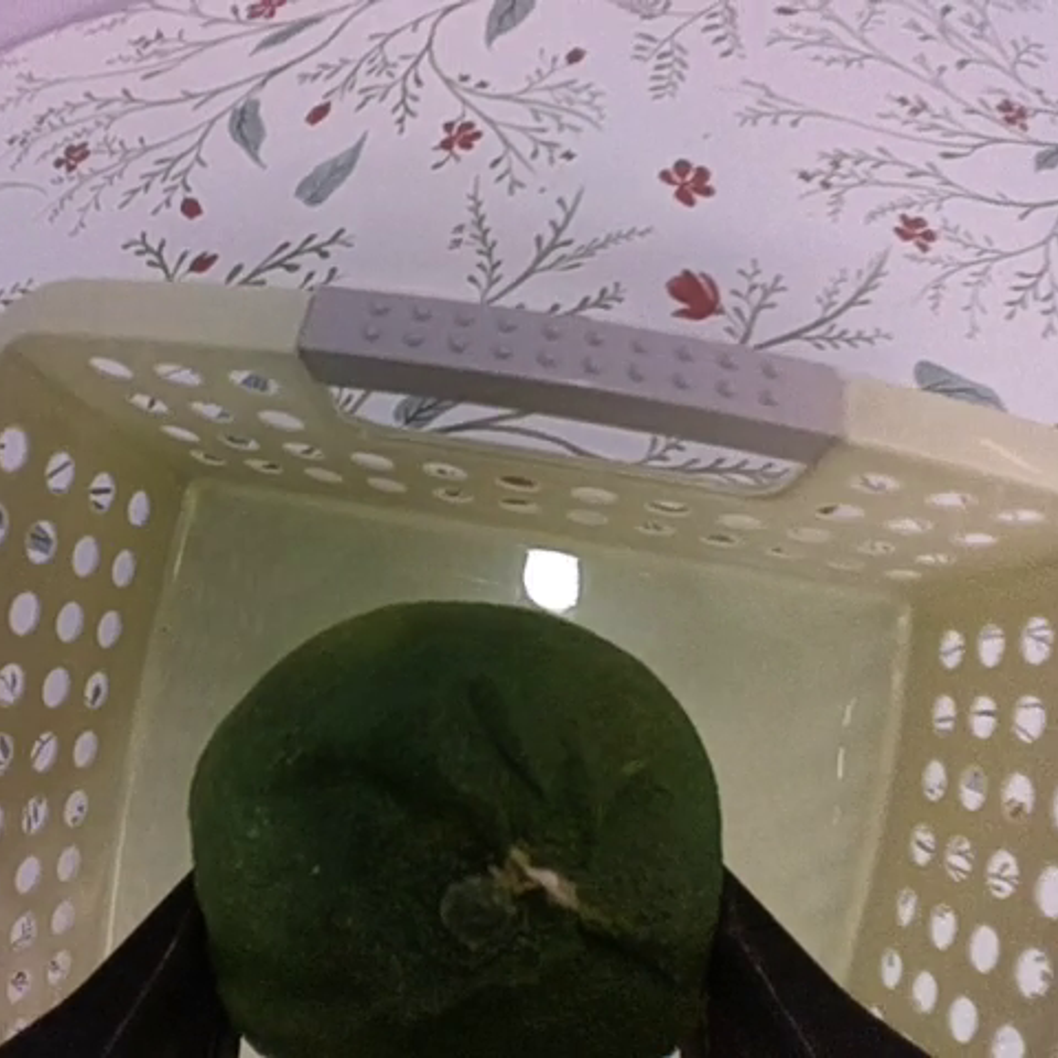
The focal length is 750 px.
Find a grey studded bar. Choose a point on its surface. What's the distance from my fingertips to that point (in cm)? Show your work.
Where the fingertips would meet: at (458, 899), depth ≈ 9.4 cm
Grey studded bar: at (622, 375), depth ≈ 10.1 cm
Ahead = object depth - fingertip depth = 10.1 - 9.4 = 0.7 cm
Right of the fingertips ≈ 2.3 cm
Down from the fingertips ≈ -7.2 cm
Total distance = √(ahead² + right² + down²) = √(0.7² + 2.3² + (-7.2)²) = 7.6 cm
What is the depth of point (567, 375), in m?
0.102
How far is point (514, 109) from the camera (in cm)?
21.3
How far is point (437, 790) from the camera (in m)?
0.074
